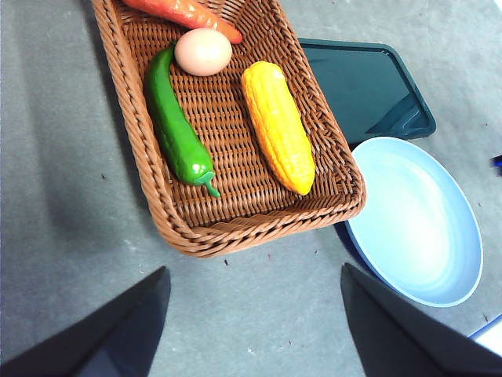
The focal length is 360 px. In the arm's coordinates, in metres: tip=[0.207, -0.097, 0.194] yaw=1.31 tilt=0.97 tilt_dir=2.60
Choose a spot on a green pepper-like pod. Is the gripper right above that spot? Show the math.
Green pepper-like pod: pixel (176, 126)
Spot straight below the gripper: (167, 349)
Gap right in the image ≈ -0.023 m, ignoring height (the point only appears right of the landing spot because of the viewpoint)
Gap up in the image ≈ 0.165 m
Image right, in the arm's axes = (cos(yaw), sin(yaw)) = (cos(1.31), sin(1.31)) = (0.258, 0.966)
Image up, in the arm's axes = (-sin(yaw), cos(yaw)) = (-0.966, 0.258)
Move = gap right * image right + gap up * image up = -0.023 * (0.258, 0.966) + 0.165 * (-0.966, 0.258) = (-0.165, 0.020) m
Goal = tip + move = (0.207, -0.097) + (-0.165, 0.020) = (0.042, -0.077) m
Length of the move = sqrt((-0.165)^2 + 0.020^2) = 0.166 m
Lined up (within 0.02 m)? 0.166 >= 0.02, so no
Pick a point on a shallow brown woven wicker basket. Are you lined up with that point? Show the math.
Shallow brown woven wicker basket: pixel (260, 228)
Spot straight below the gripper: (167, 349)
Gap right in the image ≈ 0.044 m
Gap up in the image ≈ 0.073 m
Image right, in the arm's axes = (cos(yaw), sin(yaw)) = (cos(1.31), sin(1.31)) = (0.258, 0.966)
Image up, in the arm's axes = (-sin(yaw), cos(yaw)) = (-0.966, 0.258)
Move = gap right * image right + gap up * image up = 0.044 * (0.258, 0.966) + 0.073 * (-0.966, 0.258) = (-0.059, 0.061) m
Goal = tip + move = (0.207, -0.097) + (-0.059, 0.061) = (0.148, -0.036) m
Length of the move = sqrt((-0.059)^2 + 0.061^2) = 0.085 m
Lined up (within 0.02 m)? 0.085 >= 0.02, so no
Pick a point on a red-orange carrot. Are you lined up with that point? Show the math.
Red-orange carrot: pixel (185, 12)
Spot straight below the gripper: (167, 349)
Gap right in the image ≈ -0.034 m, ignoring height (the point only appears right of the landing spot because of the viewpoint)
Gap up in the image ≈ 0.293 m
Image right, in the arm's axes = (cos(yaw), sin(yaw)) = (cos(1.31), sin(1.31)) = (0.258, 0.966)
Image up, in the arm's axes = (-sin(yaw), cos(yaw)) = (-0.966, 0.258)
Move = gap right * image right + gap up * image up = -0.034 * (0.258, 0.966) + 0.293 * (-0.966, 0.258) = (-0.292, 0.043) m
Goal = tip + move = (0.207, -0.097) + (-0.292, 0.043) = (-0.085, -0.054) m
Length of the move = sqrt((-0.292)^2 + 0.043^2) = 0.295 m
Lined up (within 0.02 m)? 0.295 >= 0.02, so no
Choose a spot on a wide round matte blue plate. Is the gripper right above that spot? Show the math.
Wide round matte blue plate: pixel (416, 220)
Spot straight below the gripper: (167, 349)
Gap right in the image ≈ 0.280 m
Gap up in the image ≈ 0.158 m
Image right, in the arm's axes = (cos(yaw), sin(yaw)) = (cos(1.31), sin(1.31)) = (0.258, 0.966)
Image up, in the arm's axes = (-sin(yaw), cos(yaw)) = (-0.966, 0.258)
Move = gap right * image right + gap up * image up = 0.280 * (0.258, 0.966) + 0.158 * (-0.966, 0.258) = (-0.080, 0.311) m
Goal = tip + move = (0.207, -0.097) + (-0.080, 0.311) = (0.127, 0.214) m
Length of the move = sqrt((-0.080)^2 + 0.311^2) = 0.321 m
Lined up (within 0.02 m)? 0.321 >= 0.02, so no
